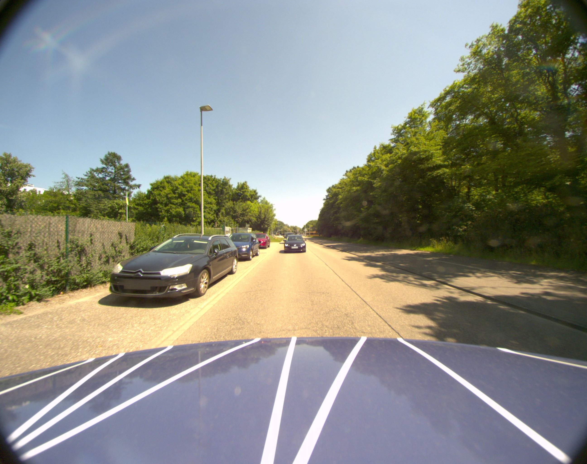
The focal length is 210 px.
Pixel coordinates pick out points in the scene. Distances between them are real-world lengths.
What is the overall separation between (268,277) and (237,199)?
152 feet

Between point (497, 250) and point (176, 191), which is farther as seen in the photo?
point (176, 191)

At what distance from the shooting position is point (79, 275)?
4994 mm

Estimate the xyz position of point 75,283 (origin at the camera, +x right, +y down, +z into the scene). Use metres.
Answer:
(-5.18, 1.17, 4.88)

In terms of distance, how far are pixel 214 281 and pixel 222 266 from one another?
554 mm

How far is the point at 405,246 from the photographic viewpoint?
1818 cm

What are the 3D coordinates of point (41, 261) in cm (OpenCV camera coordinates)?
(-521, 56, 424)

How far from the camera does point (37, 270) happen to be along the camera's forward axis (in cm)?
410

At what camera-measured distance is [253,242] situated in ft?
40.8

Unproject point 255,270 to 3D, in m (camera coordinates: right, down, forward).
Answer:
(-1.82, 1.67, 9.52)

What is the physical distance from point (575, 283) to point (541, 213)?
6899mm

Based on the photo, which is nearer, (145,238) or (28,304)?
(28,304)

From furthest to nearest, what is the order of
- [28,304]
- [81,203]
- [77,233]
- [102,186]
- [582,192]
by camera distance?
[81,203] → [102,186] → [582,192] → [77,233] → [28,304]

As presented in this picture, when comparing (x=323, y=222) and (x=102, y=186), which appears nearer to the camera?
(x=102, y=186)

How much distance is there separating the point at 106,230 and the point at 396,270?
10.5m

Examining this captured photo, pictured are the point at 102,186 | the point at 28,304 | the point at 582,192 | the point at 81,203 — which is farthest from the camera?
the point at 81,203

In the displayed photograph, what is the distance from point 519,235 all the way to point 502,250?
2.14 m

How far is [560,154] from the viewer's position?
9.83m

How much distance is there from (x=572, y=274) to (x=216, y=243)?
37.9ft

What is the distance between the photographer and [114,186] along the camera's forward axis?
44.4m

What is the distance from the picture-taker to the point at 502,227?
1136 centimetres

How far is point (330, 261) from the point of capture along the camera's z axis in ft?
38.5

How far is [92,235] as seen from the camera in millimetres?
5346
